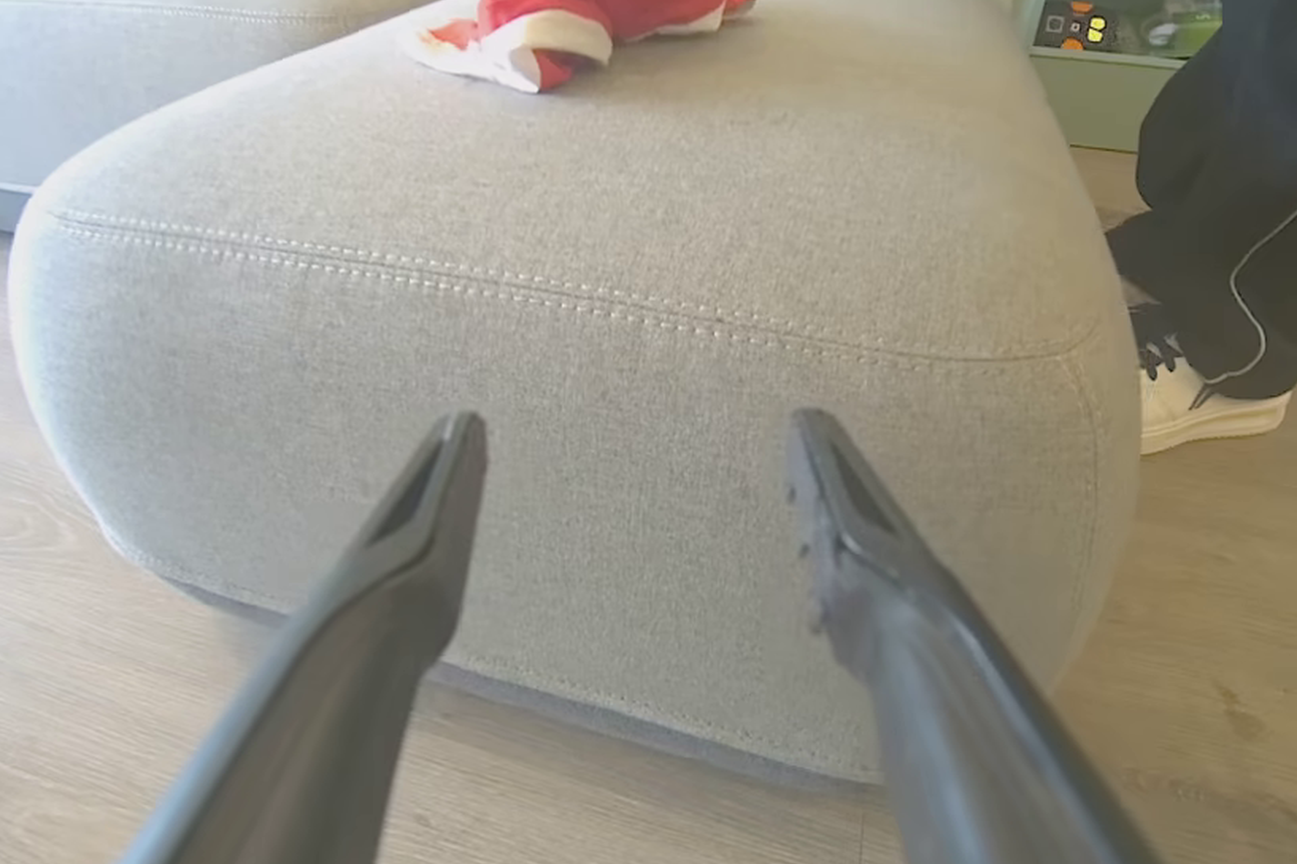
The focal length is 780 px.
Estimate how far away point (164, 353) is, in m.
0.366
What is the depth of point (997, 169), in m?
0.372
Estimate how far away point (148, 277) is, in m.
0.359
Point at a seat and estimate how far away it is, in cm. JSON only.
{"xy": [599, 189], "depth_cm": 35.7}
